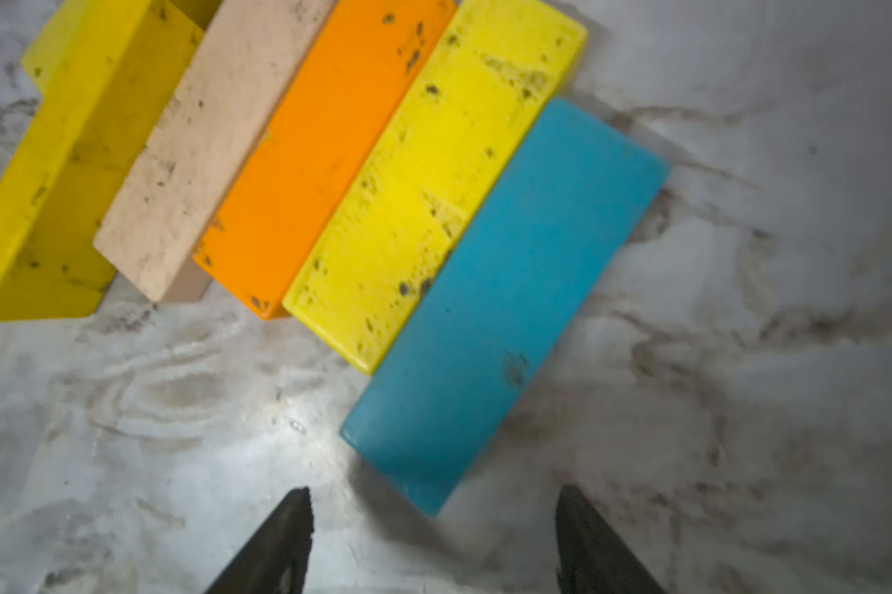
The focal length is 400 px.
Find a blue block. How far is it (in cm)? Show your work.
Pixel: (580, 183)
Opposite edges: (385, 476), (613, 131)
Span in the image = √((613 − 385)² + (476 − 131)²) = 414 px
Real span ≈ 8.8 cm
Distance from the camera = focal length × real span / span in the image = 400 × 8.8 / 414 = 8.5 cm
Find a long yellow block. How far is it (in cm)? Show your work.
Pixel: (504, 56)
Opposite edges: (323, 338), (539, 1)
Span in the image = √((539 − 323)² + (338 − 1)²) = 400 px
Real span ≈ 8.8 cm
Distance from the camera = focal length × real span / span in the image = 400 × 8.8 / 400 = 8.8 cm
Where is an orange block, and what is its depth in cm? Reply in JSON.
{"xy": [389, 16], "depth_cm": 9.7}
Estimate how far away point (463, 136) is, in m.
0.09
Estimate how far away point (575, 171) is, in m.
0.09
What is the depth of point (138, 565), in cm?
12.3
